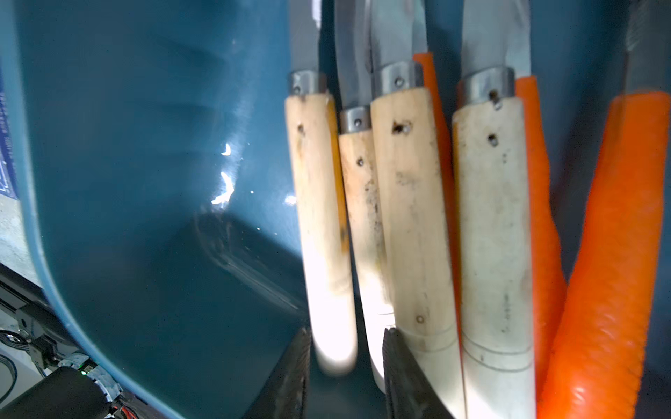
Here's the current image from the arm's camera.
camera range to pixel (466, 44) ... 3 inches
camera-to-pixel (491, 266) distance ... 3 inches
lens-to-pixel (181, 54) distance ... 4 inches
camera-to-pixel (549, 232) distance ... 3 inches
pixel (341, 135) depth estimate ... 4 inches
